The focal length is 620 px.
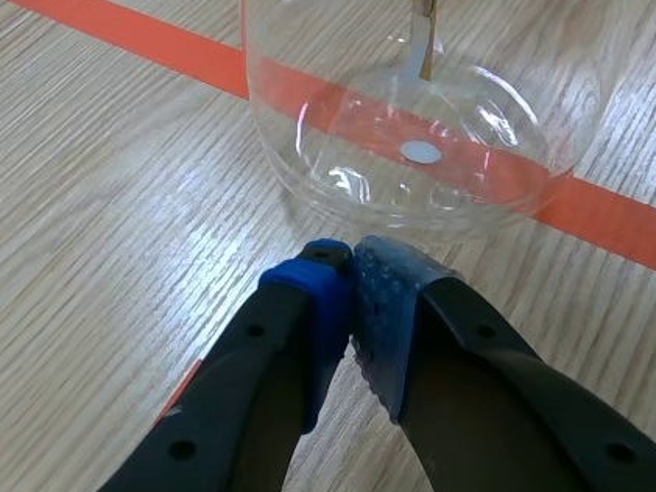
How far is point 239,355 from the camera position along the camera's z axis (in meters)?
0.08

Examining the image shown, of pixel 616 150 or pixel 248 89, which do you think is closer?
pixel 616 150

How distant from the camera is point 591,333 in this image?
6.05 inches

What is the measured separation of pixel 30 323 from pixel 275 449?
0.11m

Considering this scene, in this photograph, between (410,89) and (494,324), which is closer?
(494,324)

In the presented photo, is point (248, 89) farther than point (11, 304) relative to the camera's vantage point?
Yes

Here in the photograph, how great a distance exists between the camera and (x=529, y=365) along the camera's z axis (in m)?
0.08

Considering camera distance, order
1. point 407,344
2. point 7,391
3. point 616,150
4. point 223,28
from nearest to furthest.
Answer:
point 407,344
point 7,391
point 616,150
point 223,28

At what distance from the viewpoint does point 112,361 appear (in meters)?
0.16

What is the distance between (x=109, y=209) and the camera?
18.7 centimetres

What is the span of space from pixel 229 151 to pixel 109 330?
0.224 feet

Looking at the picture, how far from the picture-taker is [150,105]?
212 millimetres

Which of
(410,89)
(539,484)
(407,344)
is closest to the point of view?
(539,484)

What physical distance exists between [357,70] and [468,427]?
15.1 cm

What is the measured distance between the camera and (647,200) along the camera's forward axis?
0.17 metres

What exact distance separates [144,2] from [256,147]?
0.10 metres

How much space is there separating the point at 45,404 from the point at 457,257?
0.376 feet

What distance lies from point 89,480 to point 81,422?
15 millimetres

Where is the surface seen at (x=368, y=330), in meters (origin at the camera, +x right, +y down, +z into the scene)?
(0.008, 0.016, 0.118)

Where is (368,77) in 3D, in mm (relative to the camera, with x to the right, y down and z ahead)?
(14, -58, 210)

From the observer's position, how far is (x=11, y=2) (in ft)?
0.84

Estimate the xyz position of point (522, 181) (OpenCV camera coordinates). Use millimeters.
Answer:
(57, -19, 181)

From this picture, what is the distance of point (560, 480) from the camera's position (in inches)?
2.72
